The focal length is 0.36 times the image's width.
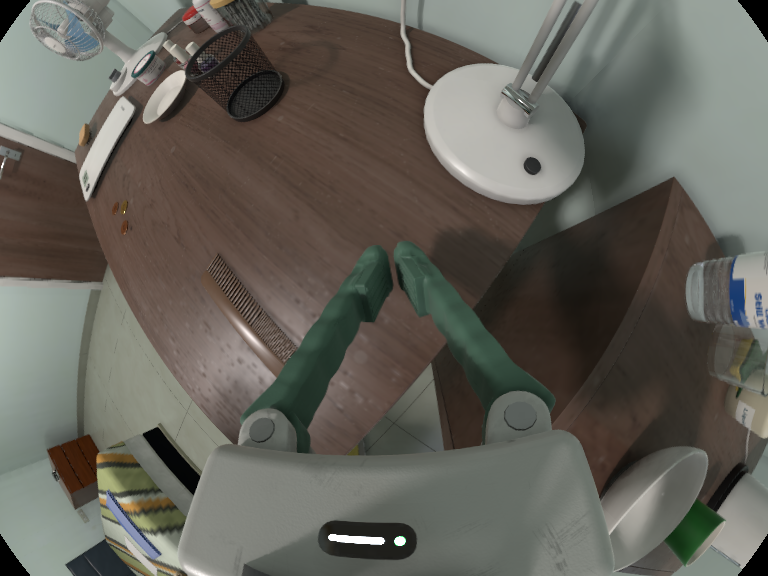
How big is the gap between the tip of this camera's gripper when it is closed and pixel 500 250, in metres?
0.109

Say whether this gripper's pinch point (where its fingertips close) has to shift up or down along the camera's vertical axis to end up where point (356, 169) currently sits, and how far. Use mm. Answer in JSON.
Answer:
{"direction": "up", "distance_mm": 97}

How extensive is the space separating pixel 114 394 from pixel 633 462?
261.5cm

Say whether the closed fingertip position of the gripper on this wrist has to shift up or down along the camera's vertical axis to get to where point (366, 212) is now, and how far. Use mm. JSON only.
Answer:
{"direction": "up", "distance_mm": 53}

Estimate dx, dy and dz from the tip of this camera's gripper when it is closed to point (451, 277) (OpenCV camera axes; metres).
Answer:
(0.051, 0.006, 0.053)

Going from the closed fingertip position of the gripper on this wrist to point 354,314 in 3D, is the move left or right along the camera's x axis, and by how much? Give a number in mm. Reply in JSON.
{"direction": "left", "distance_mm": 21}

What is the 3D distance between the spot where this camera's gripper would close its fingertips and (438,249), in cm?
7.1

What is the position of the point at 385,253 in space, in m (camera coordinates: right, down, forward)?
(0.001, -0.020, 0.162)

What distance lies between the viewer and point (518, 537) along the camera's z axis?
0.031 meters

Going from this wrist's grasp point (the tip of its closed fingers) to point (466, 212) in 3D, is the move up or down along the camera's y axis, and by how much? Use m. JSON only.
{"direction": "up", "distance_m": 0.052}

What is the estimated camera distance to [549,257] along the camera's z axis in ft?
1.463

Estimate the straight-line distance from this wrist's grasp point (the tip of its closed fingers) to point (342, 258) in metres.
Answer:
0.080

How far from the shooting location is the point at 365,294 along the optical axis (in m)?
0.140

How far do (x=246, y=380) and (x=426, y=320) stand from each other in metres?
0.194

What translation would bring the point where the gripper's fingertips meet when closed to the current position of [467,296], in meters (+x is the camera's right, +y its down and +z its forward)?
(0.065, 0.022, 0.051)

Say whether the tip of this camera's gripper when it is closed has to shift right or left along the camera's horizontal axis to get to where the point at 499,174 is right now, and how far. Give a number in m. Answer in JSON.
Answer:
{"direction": "right", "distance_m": 0.093}

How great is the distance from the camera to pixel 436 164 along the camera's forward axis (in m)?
0.233

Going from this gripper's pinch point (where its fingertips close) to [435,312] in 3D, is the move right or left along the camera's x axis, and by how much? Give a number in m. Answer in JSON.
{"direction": "right", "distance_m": 0.018}

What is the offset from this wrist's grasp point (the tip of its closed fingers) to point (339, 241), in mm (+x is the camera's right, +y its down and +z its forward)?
(-46, -27, 67)

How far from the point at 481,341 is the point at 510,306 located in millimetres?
448
